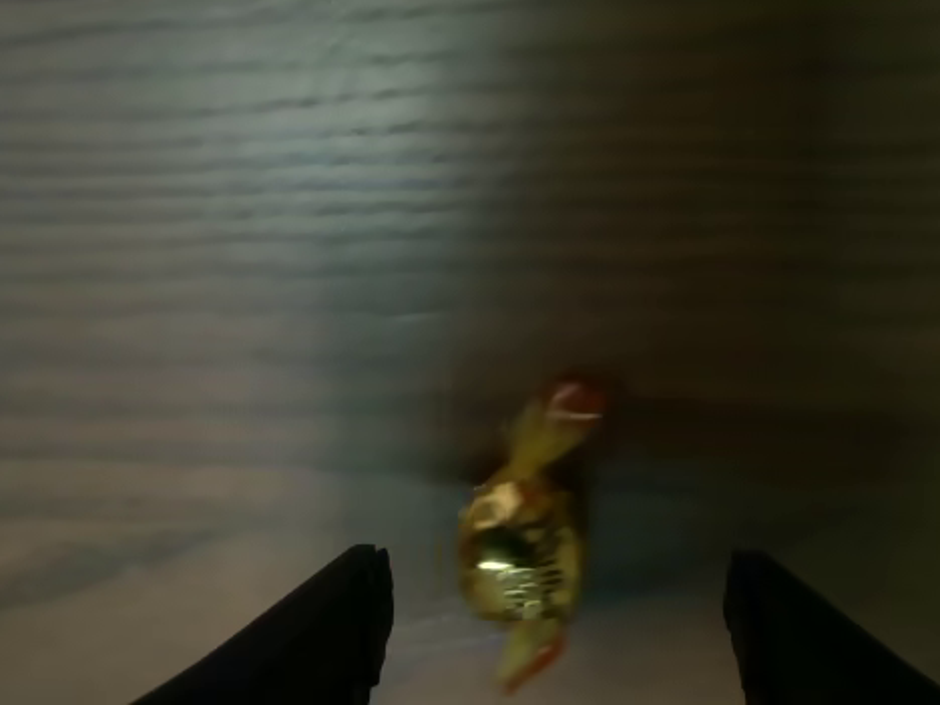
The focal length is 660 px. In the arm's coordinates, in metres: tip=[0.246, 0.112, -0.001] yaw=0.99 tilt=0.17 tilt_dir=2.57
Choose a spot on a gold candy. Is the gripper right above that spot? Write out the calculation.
Gold candy: at (521, 545)
Going straight down, the gripper lands at: (569, 534)
Gap right in the image ≈ -0.008 m
Gap up in the image ≈ 0.000 m
Image right, in the arm's axes = (cos(yaw), sin(yaw)) = (cos(0.99), sin(0.99)) = (0.549, 0.836)
Image up, in the arm's axes = (-sin(yaw), cos(yaw)) = (-0.836, 0.549)
Move = gap right × image right + gap up × image up = -0.008 × (0.549, 0.836) + 0.000 × (-0.836, 0.549) = (-0.004, -0.007) m
Goal = tip + move = (0.246, 0.112) + (-0.004, -0.007) = (0.242, 0.105) m
Length of the move = √((-0.004)² + (-0.007)²) = 0.008 m
Lined up (within 0.02 m)? 0.008 < 0.02, so yes
